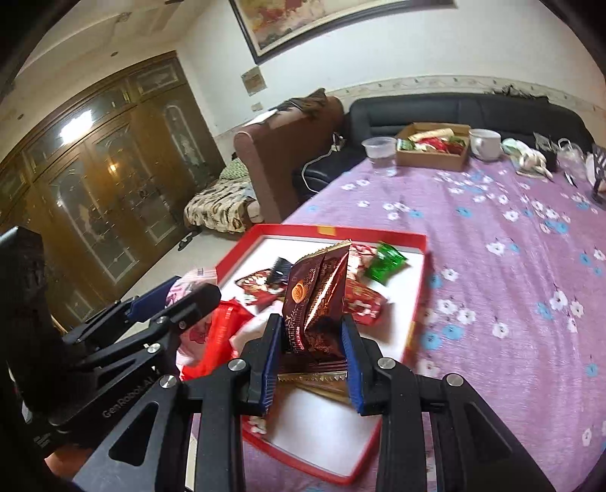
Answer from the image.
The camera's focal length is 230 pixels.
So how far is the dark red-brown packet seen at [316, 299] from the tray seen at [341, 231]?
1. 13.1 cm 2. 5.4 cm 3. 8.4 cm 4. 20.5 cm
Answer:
4. 20.5 cm
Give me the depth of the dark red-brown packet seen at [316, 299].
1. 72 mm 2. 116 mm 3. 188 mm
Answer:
2. 116 mm
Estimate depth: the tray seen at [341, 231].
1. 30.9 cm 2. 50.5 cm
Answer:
1. 30.9 cm
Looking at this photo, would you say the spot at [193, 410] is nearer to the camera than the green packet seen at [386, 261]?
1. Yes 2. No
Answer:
1. Yes
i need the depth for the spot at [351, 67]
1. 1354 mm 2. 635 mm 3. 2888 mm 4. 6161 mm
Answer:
1. 1354 mm
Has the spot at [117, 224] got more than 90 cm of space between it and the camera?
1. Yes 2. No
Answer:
1. Yes
